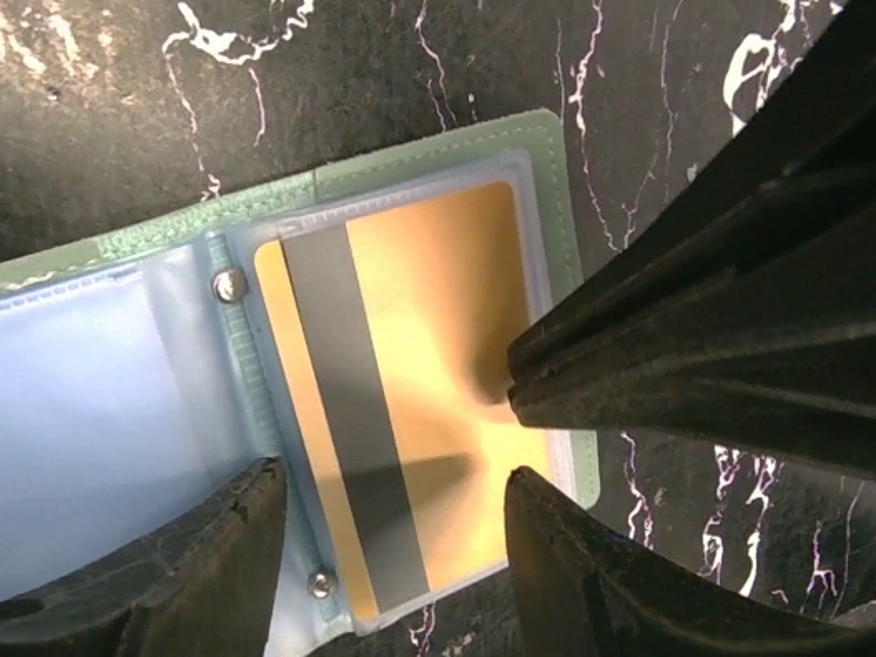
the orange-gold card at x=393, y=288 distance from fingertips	3.9 centimetres
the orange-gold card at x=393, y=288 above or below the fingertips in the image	above
